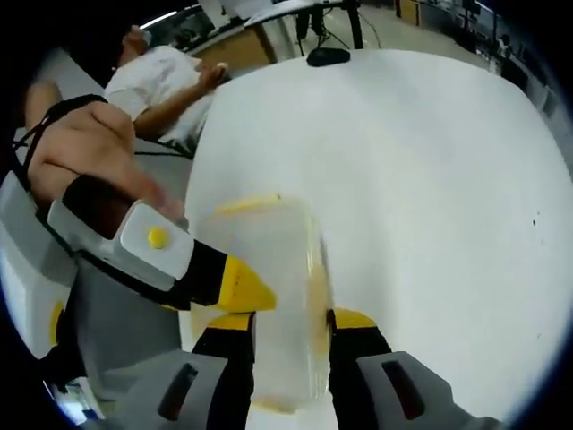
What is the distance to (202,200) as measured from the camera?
271 millimetres

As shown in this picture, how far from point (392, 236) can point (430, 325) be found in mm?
112

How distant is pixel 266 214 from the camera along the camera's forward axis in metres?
0.223

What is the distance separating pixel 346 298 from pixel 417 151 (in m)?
0.205

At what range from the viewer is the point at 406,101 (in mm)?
224

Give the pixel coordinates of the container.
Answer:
(280, 294)

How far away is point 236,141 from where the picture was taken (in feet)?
0.948

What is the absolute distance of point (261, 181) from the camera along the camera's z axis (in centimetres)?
24.7

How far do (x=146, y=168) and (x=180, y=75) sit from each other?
0.655 meters

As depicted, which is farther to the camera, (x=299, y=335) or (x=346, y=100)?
(x=346, y=100)

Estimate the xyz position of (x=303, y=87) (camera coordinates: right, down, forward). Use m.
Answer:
(0.026, -0.252, 0.294)

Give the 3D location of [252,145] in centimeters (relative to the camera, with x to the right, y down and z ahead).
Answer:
(-5.8, -11.7, 27.5)

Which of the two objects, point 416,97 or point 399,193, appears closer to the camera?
point 399,193

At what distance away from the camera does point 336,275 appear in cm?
18.6

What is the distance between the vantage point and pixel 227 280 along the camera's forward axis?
74mm

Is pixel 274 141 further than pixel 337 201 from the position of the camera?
Yes

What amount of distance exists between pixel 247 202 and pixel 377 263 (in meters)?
0.171

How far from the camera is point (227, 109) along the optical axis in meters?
0.336
